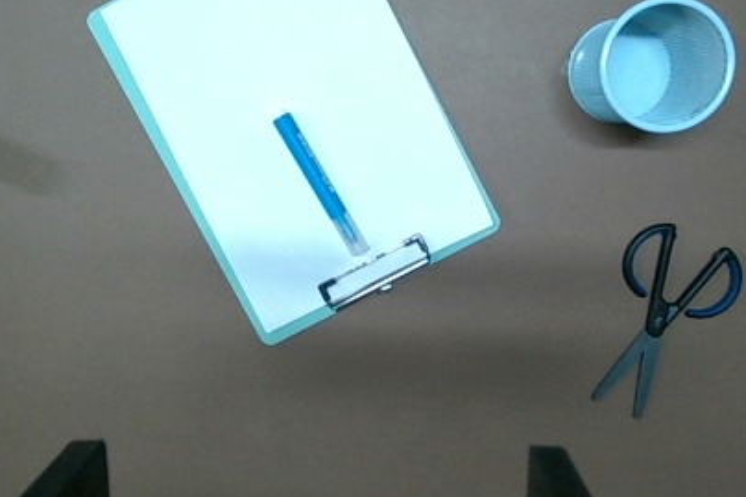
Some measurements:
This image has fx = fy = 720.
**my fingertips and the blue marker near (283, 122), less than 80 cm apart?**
Yes

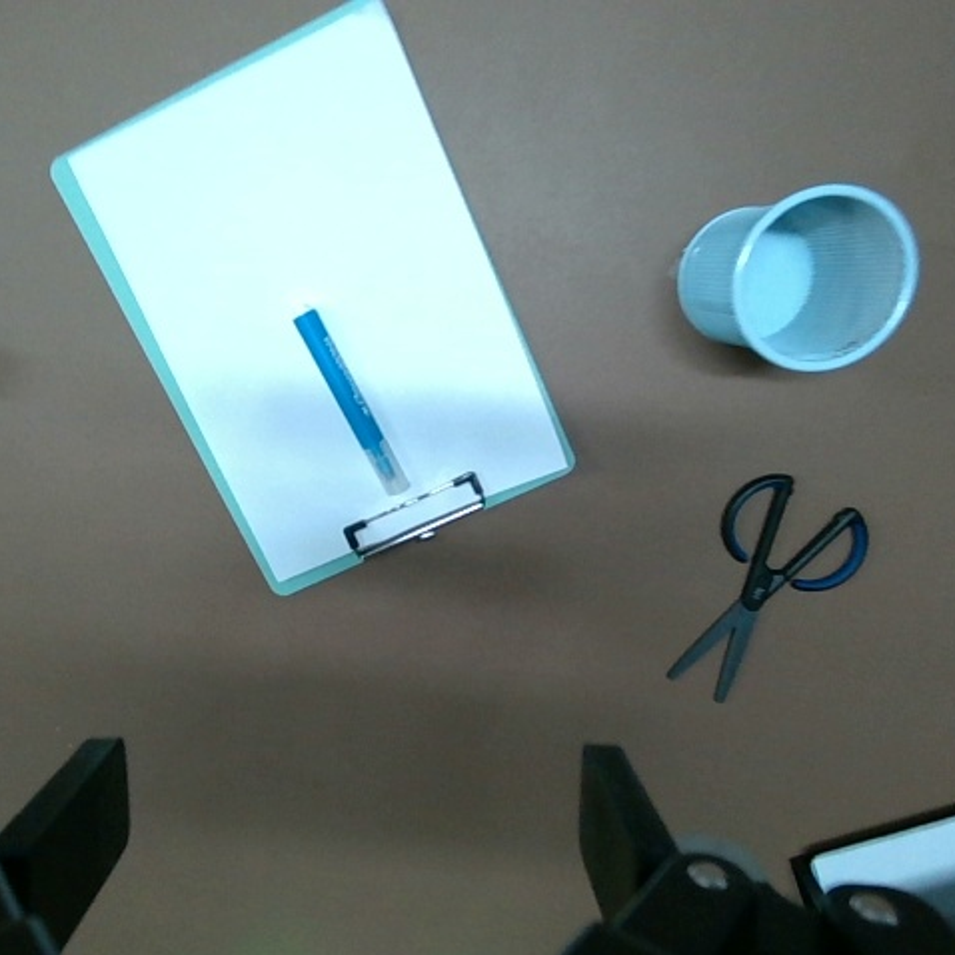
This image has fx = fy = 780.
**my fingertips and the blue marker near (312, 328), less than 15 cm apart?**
No

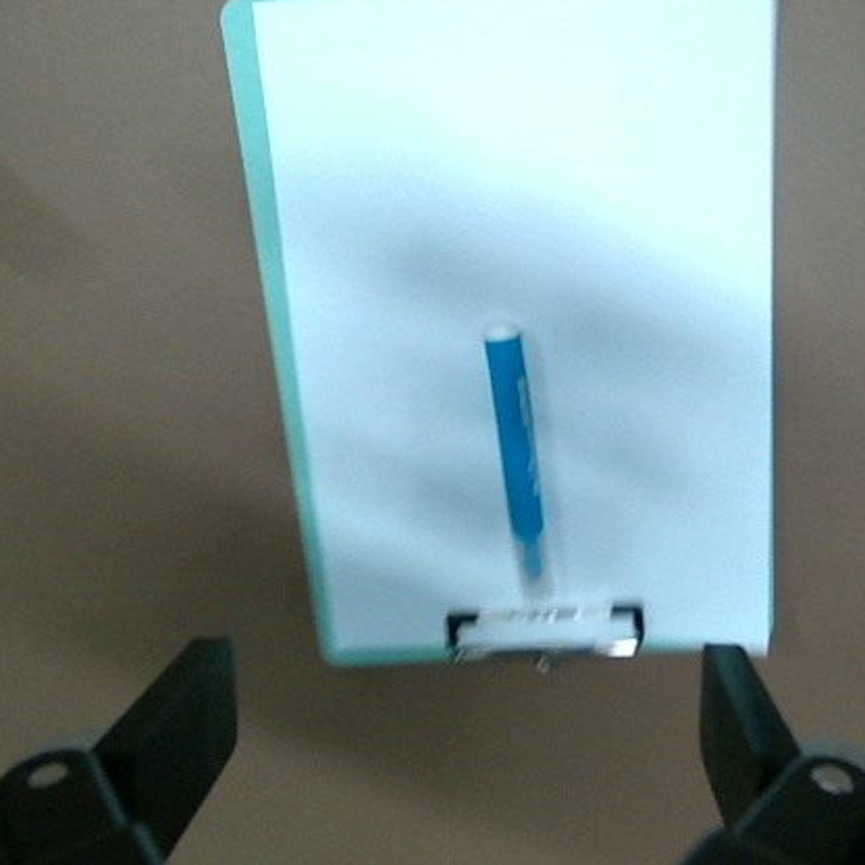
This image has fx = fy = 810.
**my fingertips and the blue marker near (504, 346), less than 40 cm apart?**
Yes

